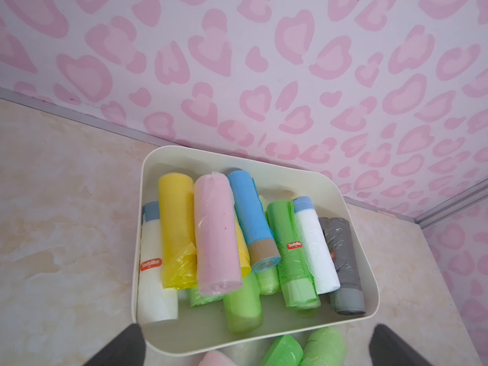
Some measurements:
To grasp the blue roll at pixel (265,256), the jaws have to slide right.
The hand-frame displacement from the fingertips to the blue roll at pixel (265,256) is 1 centimeter to the right, 10 centimeters down and 18 centimeters forward.
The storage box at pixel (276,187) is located 38 centimeters from the end effector's fingertips.
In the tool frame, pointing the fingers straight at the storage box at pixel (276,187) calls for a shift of 4 centimeters to the right and 9 centimeters down.
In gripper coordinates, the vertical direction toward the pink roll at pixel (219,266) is down.
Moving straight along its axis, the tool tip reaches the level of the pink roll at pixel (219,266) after 12 centimeters.
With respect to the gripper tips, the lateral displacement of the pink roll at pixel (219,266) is 4 centimeters to the left.
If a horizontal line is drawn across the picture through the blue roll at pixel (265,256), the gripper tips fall below it.
